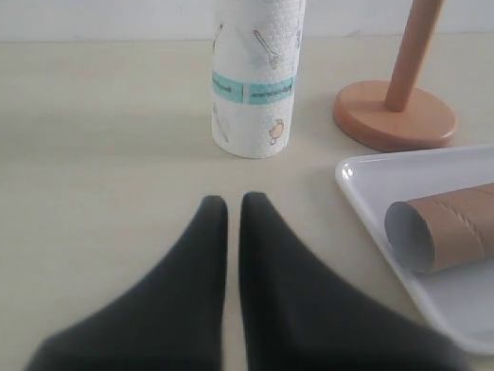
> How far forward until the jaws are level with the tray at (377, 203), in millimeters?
~247 mm.
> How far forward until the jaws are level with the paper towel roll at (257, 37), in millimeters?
~282 mm.
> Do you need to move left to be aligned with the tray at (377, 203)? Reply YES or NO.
NO.
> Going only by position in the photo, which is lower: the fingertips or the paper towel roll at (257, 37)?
The fingertips.
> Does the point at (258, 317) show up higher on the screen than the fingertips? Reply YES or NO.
NO.
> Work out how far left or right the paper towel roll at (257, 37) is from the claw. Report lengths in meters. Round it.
Right by 0.02 m.
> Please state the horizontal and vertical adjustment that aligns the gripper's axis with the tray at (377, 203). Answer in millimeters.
Right by 120 mm and down by 130 mm.
